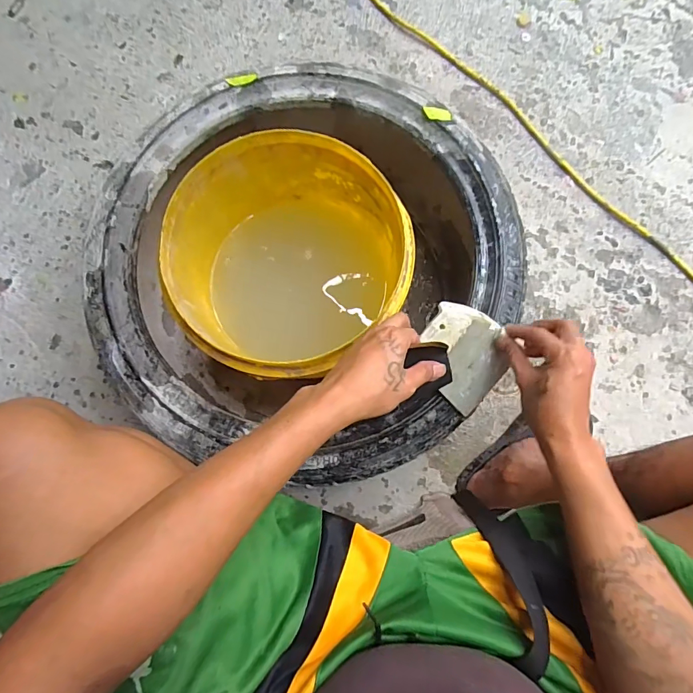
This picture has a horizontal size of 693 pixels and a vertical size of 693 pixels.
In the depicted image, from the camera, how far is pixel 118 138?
85.3cm

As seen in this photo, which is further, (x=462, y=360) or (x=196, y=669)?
(x=462, y=360)

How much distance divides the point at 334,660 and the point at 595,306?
2.372ft

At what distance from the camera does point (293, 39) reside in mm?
878

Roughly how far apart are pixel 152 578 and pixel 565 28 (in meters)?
1.18

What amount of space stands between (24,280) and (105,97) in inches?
16.20

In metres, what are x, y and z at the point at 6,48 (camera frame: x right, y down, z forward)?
(-0.713, -0.625, 0.875)

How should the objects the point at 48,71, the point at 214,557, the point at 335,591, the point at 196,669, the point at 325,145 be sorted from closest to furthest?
1. the point at 214,557
2. the point at 196,669
3. the point at 335,591
4. the point at 325,145
5. the point at 48,71

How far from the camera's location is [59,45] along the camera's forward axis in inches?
35.01

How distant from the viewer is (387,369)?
0.37m

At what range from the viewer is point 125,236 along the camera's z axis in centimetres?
56.3

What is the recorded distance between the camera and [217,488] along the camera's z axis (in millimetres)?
290

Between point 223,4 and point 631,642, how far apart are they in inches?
47.92

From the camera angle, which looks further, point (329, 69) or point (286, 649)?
point (329, 69)

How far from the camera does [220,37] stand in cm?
88.2

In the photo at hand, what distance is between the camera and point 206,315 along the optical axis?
0.58 metres

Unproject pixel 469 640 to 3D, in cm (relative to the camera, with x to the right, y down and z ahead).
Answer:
(10.3, 24.5, 34.8)

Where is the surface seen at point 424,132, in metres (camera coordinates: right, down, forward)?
(0.109, -0.299, 0.581)

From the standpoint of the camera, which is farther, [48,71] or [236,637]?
[48,71]

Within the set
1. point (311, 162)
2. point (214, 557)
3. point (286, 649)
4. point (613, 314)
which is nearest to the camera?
point (214, 557)

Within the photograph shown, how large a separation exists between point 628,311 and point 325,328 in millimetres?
561

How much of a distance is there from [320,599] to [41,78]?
1122mm

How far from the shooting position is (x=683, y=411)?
0.74 m
